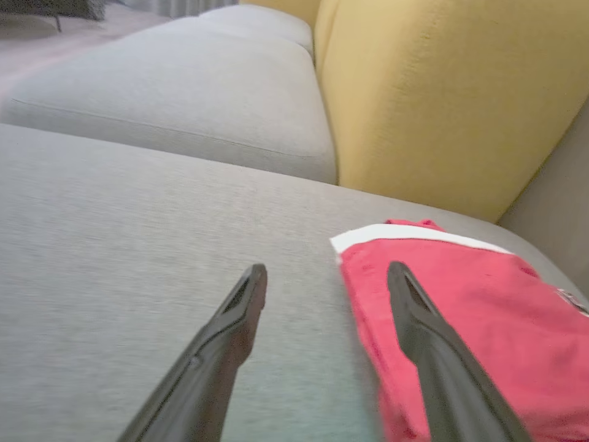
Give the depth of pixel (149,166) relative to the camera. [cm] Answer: 33.2cm
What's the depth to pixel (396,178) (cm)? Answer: 50.2cm
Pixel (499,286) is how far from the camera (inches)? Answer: 7.3in
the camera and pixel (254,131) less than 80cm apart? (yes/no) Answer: yes
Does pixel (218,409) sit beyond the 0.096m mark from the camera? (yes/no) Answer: no
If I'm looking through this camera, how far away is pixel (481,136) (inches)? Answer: 17.5in
